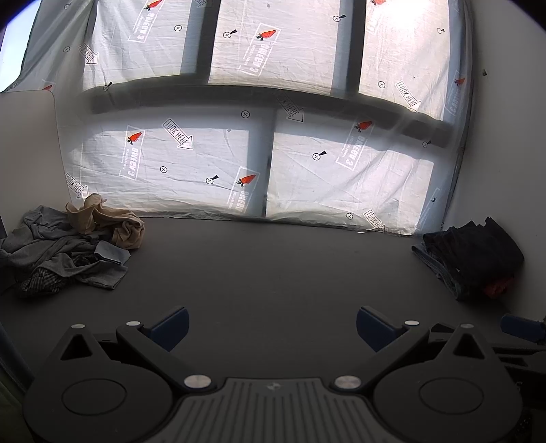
Q1. From the camera, how far is the crumpled tan garment near (x=106, y=223)? Round it.
A1. around 69 centimeters

Q2. What distance is the white printed sheet near (x=307, y=153) from the camera at? Round it.
A2. around 88 centimeters

Q3. For this image, determine the depth of the dark grey table near (x=273, y=266). Round it.
A3. around 74 centimeters

Q4. Estimate the camera's range to the point at (x=266, y=49). Round it.
A4. around 69 centimeters

Q5. Camera distance of the point at (x=256, y=373)? Round it.
A5. around 43 centimeters

Q6. i need the depth for the point at (x=201, y=62)
Round it.
A6. around 69 centimeters

Q7. How far is the point at (x=73, y=286) from where the picture was taken? Round it.
A7. around 53 centimeters

Q8. Camera-to-point at (x=174, y=80) range? Round it.
A8. around 71 centimeters

